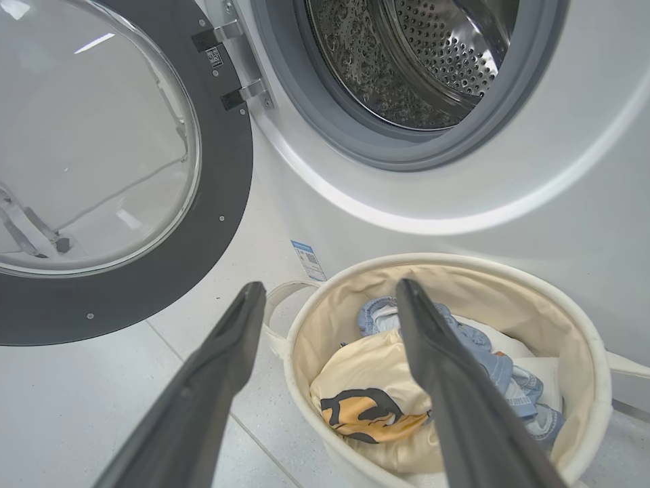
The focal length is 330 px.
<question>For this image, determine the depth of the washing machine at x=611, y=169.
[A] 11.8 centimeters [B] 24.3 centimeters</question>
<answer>[B]</answer>
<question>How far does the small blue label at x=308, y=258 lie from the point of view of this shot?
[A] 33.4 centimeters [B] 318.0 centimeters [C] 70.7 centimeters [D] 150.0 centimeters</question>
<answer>[C]</answer>
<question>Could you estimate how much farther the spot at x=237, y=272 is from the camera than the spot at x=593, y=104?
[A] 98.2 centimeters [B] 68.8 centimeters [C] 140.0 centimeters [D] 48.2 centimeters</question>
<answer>[B]</answer>
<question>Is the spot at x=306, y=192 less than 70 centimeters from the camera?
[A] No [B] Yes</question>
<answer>[B]</answer>
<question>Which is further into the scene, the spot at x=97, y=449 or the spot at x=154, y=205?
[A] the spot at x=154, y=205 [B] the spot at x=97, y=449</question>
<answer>[B]</answer>
